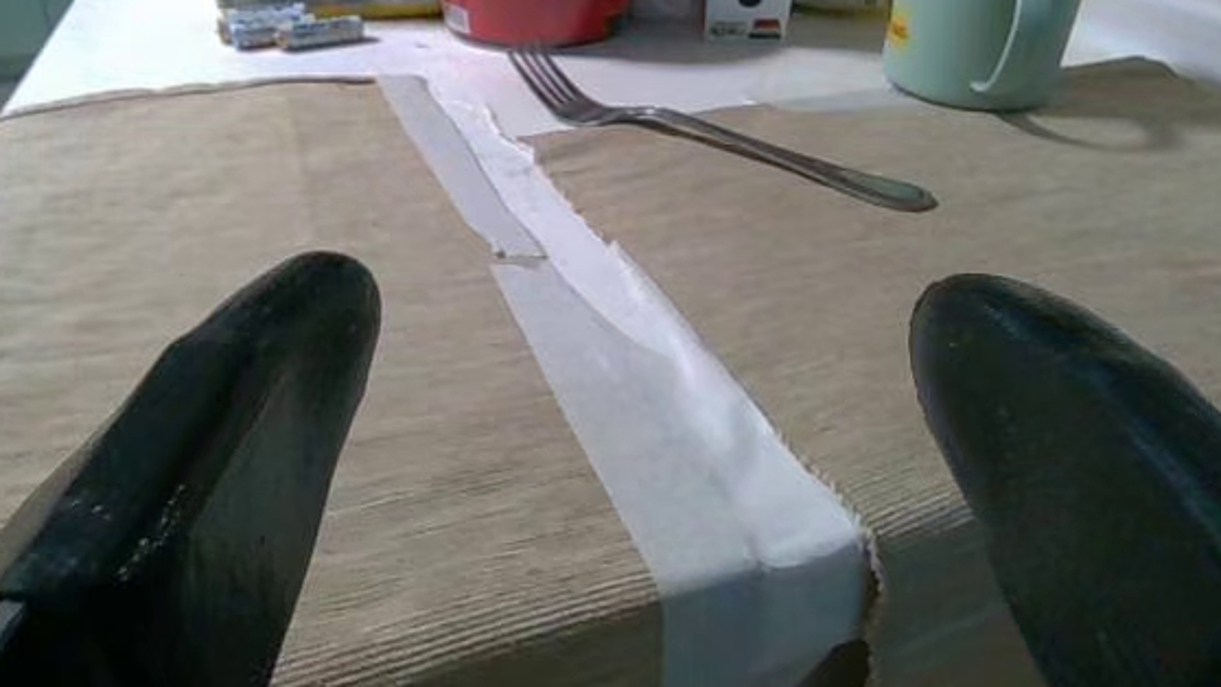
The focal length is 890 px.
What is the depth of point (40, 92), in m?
0.41
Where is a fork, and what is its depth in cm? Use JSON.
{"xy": [572, 106], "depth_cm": 40.2}
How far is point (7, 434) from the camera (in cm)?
20.5
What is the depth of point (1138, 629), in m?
0.07
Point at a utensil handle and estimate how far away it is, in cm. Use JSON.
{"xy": [887, 193], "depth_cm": 32.6}
